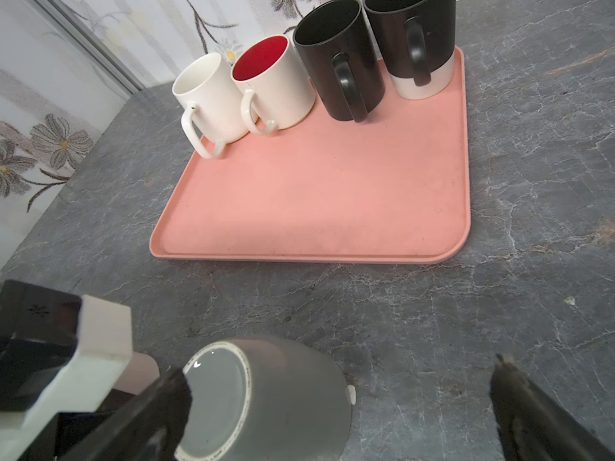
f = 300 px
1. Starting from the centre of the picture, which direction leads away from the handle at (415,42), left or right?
left
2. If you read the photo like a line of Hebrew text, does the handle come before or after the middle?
before
